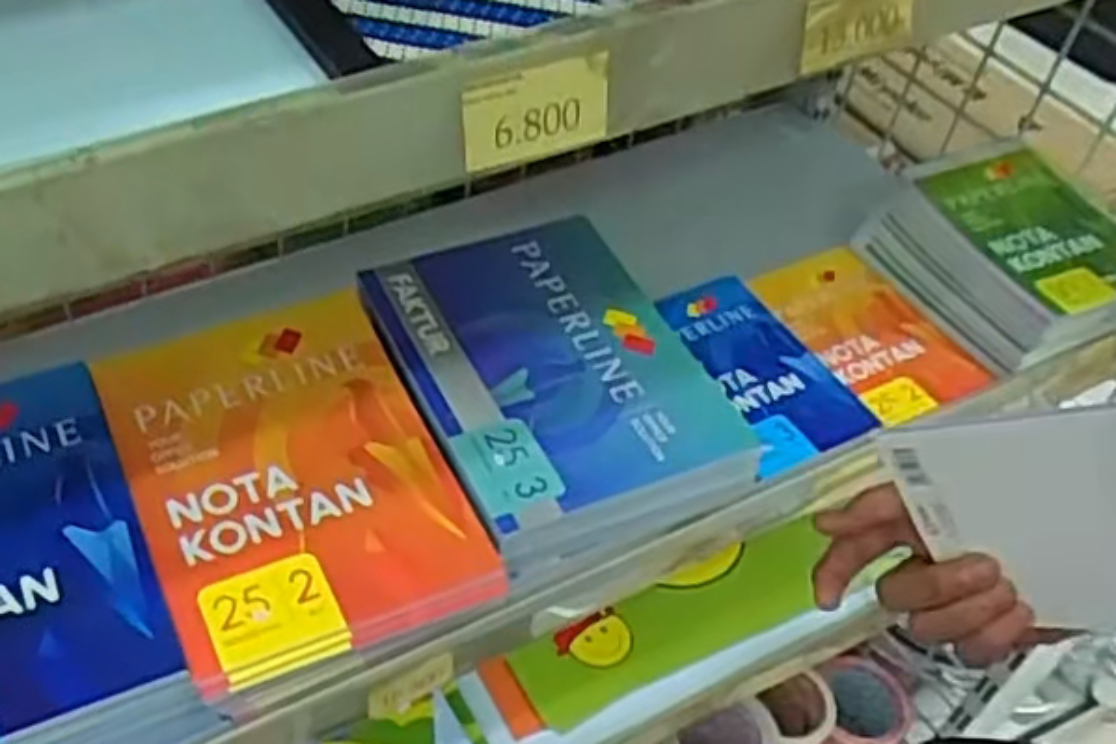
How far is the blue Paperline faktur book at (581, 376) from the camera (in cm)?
65.0
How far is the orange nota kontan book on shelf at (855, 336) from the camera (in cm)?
77.4
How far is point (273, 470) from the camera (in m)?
0.593
